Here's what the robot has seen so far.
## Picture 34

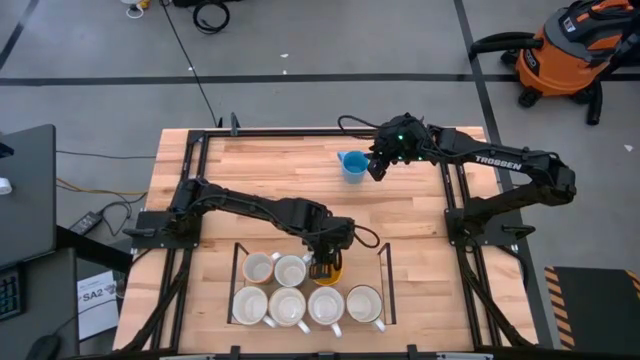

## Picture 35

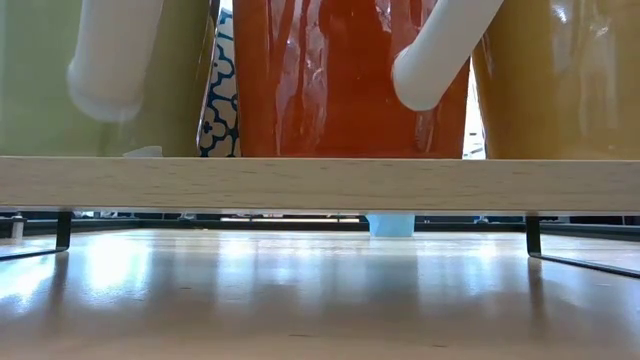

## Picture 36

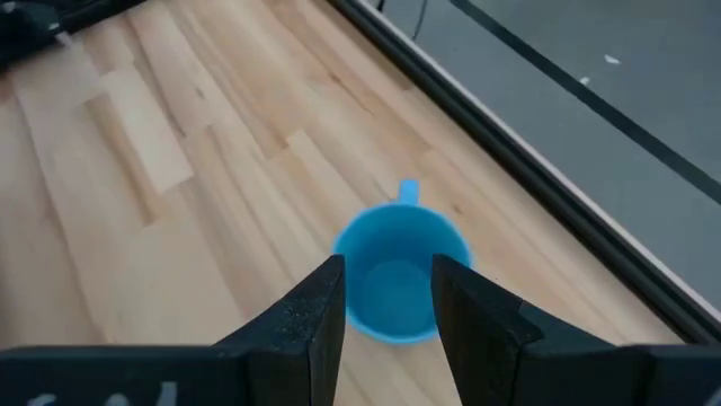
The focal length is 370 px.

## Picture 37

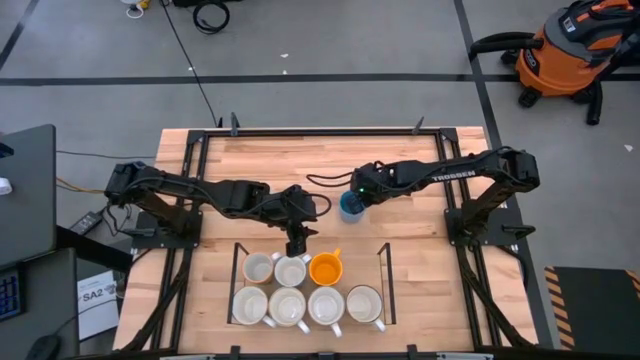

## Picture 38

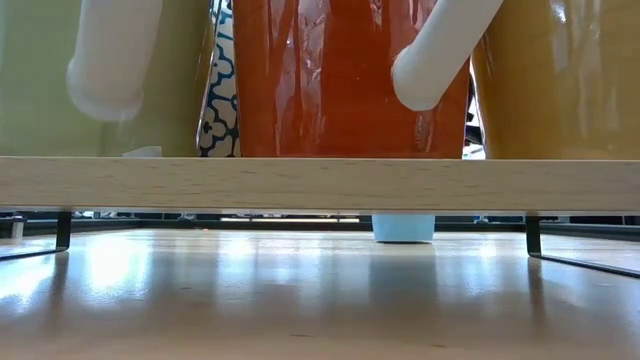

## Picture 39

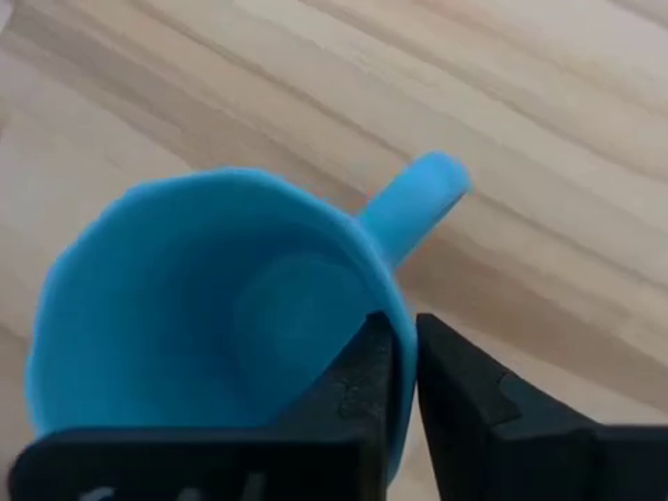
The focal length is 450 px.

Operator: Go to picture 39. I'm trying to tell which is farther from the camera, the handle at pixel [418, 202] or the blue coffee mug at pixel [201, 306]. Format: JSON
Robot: {"value": "blue coffee mug"}
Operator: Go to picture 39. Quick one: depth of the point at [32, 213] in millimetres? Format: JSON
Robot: {"value_mm": 229}
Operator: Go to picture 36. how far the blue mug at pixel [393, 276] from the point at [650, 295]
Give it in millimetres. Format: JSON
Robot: {"value_mm": 211}
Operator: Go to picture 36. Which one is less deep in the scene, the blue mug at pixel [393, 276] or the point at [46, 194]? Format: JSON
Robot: {"value": "blue mug at pixel [393, 276]"}
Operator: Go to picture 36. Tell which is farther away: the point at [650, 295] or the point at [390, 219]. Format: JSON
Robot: {"value": "point at [650, 295]"}
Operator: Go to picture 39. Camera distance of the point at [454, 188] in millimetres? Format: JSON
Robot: {"value_mm": 119}
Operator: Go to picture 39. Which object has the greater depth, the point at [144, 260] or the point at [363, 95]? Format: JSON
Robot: {"value": "point at [363, 95]"}
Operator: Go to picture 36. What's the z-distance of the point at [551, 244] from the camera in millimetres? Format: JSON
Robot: {"value_mm": 326}
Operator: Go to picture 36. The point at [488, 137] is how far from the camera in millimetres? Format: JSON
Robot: {"value_mm": 363}
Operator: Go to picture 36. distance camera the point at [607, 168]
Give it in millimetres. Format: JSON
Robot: {"value_mm": 1275}
